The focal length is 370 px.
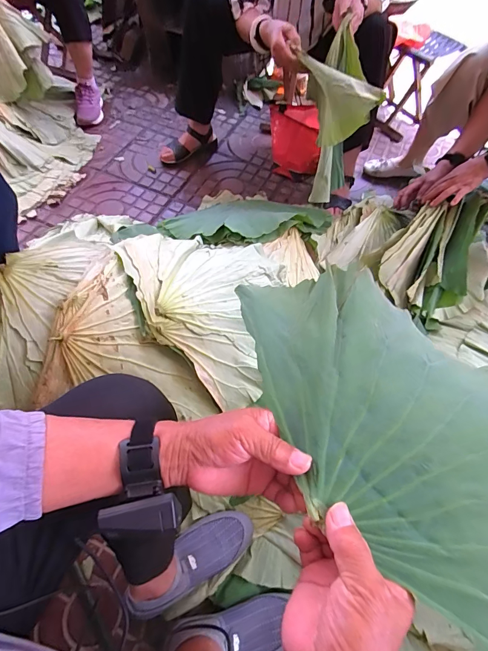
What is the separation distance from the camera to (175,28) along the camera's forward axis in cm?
160.4

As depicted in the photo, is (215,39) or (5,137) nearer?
(215,39)

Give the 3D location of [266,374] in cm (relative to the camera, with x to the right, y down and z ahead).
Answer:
(2.5, 5.3, 39.5)

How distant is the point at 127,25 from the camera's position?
1.821 m

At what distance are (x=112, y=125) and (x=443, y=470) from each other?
1.753m

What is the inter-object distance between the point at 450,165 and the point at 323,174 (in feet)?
1.339

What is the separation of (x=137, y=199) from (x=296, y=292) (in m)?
1.021

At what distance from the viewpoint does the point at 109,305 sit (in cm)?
77.4

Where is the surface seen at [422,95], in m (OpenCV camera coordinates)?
(0.769, -0.983, 1.600)

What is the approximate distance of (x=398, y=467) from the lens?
1.067 feet

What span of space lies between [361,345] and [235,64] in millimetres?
1674

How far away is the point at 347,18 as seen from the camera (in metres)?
0.873

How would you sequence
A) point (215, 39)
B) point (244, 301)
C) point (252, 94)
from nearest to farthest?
point (244, 301), point (215, 39), point (252, 94)

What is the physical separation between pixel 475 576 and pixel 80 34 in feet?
6.685

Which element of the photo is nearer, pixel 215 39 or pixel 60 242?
pixel 60 242

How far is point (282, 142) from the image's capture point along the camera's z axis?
142.3cm

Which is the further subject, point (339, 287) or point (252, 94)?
point (252, 94)

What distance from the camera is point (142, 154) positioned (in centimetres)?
147.0

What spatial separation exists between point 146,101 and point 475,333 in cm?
167.0

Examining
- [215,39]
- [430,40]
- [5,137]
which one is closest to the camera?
[215,39]

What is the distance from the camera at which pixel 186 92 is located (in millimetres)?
1468

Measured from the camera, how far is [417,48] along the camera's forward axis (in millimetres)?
1441

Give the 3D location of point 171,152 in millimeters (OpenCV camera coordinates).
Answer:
(-282, -667, 1447)
